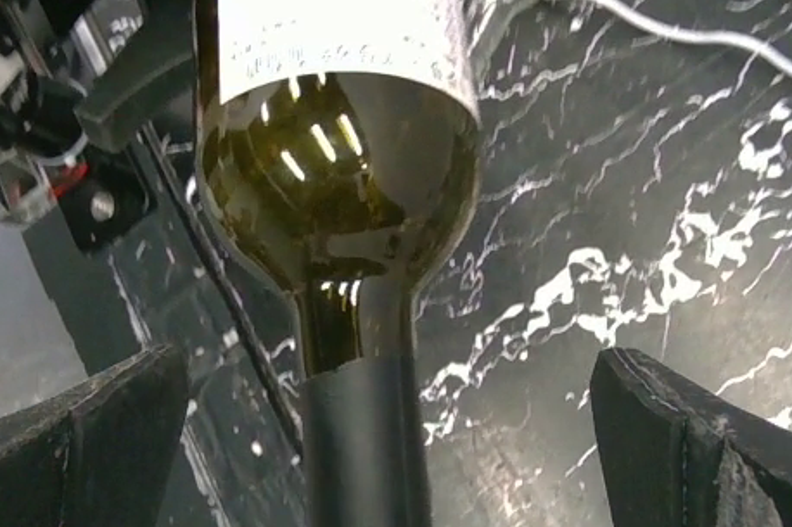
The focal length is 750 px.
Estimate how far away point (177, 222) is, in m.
0.533
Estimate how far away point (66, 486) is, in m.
0.098
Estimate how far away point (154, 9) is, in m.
0.256
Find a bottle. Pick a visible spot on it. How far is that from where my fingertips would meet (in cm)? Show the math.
Where the fingertips would meet: pixel (390, 362), depth: about 14.9 cm
Bottle: pixel (334, 111), depth: about 16.6 cm
Forward = object depth - fingertip depth = 16.6 - 14.9 = 1.7 cm
Right of the fingertips: about -1.3 cm
Down from the fingertips: about -5.3 cm
Total distance = sqrt(forward^2 + right^2 + down^2) = sqrt(1.7^2 + (-1.3)^2 + (-5.3)^2) = 5.7 cm
